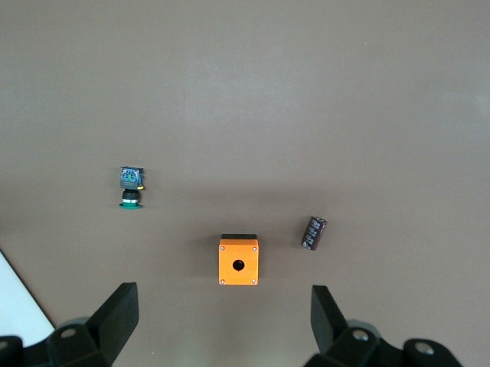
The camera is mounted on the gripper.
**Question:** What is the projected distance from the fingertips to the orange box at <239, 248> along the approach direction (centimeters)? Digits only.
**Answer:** 36.7

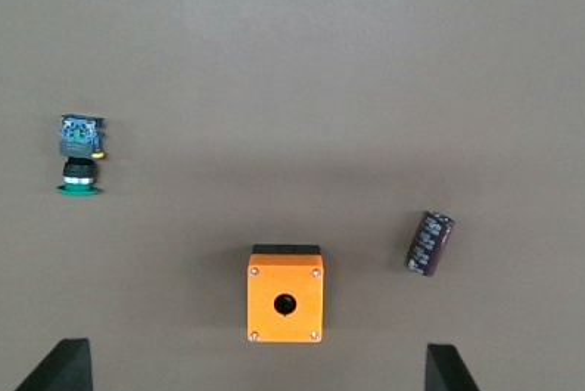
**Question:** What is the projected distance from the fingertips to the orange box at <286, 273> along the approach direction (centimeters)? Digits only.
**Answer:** 37.0

